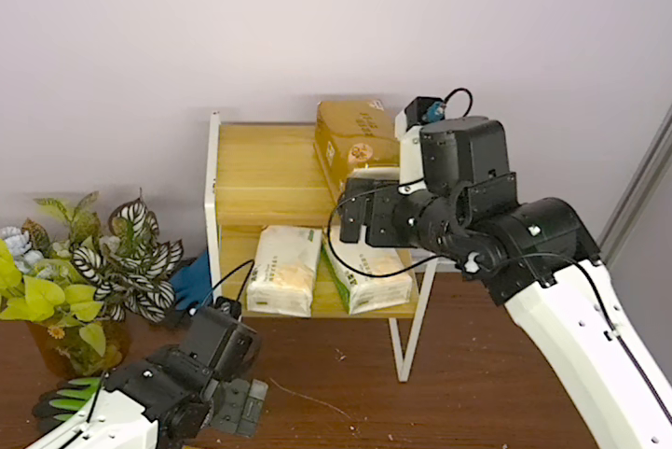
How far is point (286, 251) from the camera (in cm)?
95.2
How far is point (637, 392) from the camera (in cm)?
48.2
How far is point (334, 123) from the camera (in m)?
0.829
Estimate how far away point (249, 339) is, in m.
0.677
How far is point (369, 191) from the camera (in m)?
0.686
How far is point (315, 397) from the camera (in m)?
1.059
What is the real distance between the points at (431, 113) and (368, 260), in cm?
30.5
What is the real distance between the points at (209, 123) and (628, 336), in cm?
59.9
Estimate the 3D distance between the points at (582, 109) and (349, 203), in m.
0.572
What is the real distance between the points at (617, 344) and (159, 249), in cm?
59.3
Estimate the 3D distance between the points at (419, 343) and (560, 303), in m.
0.496
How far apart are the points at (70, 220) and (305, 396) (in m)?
0.447
